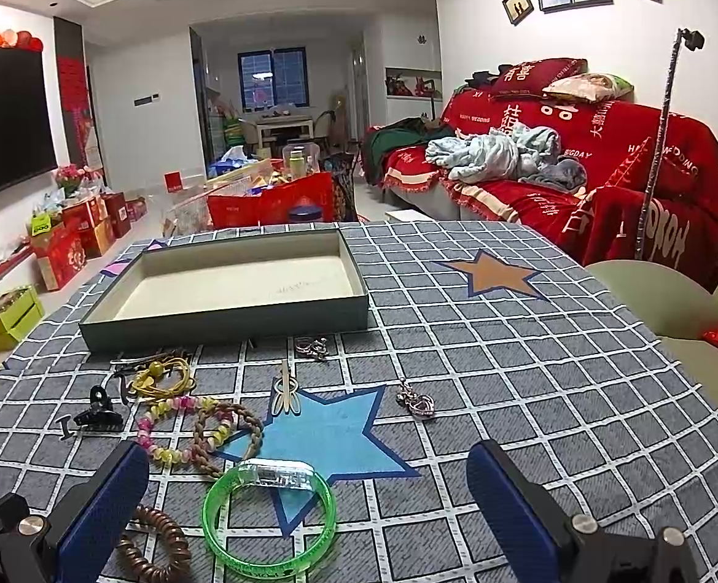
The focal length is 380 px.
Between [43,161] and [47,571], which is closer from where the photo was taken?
[47,571]

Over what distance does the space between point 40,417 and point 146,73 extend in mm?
5066

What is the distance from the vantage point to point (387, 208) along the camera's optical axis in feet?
9.473

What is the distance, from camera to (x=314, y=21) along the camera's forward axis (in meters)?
4.632

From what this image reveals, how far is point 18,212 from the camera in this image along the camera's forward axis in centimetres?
184.1

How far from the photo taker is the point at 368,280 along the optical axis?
1.470ft

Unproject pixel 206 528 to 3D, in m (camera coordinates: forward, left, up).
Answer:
(0.156, 0.076, -0.122)

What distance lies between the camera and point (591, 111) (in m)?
1.453

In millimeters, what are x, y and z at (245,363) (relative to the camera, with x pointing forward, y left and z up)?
(304, 95, -60)

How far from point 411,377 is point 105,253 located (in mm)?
2744

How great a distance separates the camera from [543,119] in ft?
5.873

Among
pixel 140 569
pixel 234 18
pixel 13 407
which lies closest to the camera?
pixel 140 569

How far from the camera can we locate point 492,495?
90mm

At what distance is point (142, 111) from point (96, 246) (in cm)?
271.8

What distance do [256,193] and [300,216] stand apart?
0.304m

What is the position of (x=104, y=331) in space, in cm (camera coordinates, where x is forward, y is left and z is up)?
(30.3, 24.3, -3.3)

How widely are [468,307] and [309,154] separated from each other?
1.144 meters

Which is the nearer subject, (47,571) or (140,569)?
(47,571)

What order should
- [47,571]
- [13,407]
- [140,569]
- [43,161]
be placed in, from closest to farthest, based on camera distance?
1. [47,571]
2. [140,569]
3. [13,407]
4. [43,161]

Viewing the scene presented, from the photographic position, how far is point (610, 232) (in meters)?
0.831

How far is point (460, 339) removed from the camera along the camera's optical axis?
1.120 ft

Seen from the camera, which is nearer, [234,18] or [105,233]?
[105,233]

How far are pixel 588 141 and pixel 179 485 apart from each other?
1.979 metres
